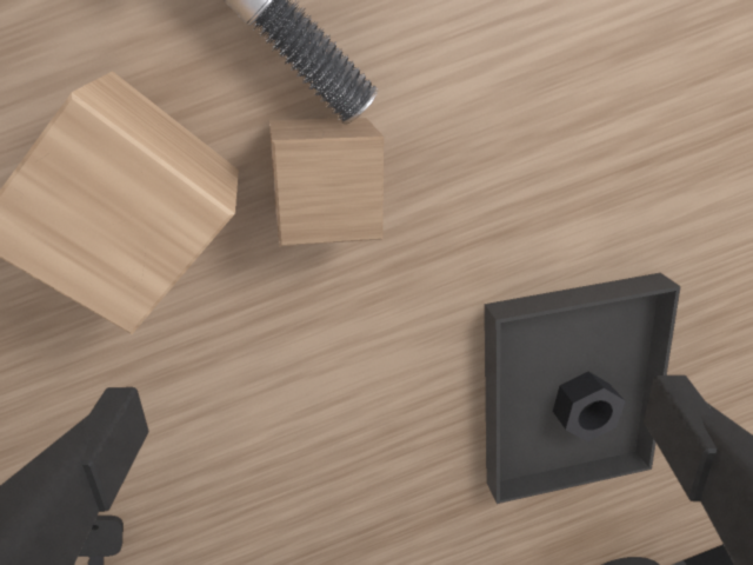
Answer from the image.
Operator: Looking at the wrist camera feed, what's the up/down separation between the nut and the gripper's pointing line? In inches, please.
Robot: Moving 6.2 in down aligns it.
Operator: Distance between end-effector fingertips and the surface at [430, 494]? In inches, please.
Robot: The fingertips are 10.7 in from the surface at [430, 494].
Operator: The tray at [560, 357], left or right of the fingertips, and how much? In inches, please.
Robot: It's 3.9 in right.
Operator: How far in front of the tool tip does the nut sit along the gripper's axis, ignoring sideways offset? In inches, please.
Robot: Approx. 7.1 in.
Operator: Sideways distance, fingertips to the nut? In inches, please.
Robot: 4.8 in right to line up with the nut.
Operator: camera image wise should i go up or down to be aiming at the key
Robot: In the picture, down.
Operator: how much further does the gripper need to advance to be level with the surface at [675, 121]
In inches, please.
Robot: Roughly 7.9 in ahead of the tips.
